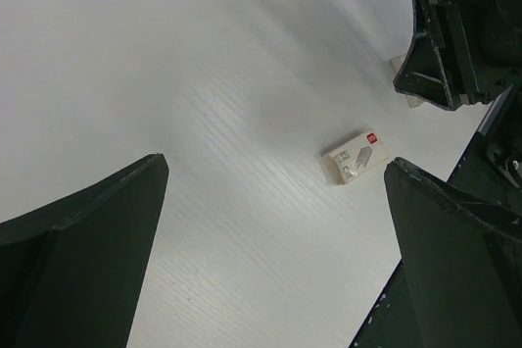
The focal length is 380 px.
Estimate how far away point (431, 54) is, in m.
0.30
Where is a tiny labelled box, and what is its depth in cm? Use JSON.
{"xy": [352, 159], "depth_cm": 33.0}
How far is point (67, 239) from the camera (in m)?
0.08
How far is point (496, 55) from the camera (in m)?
0.25
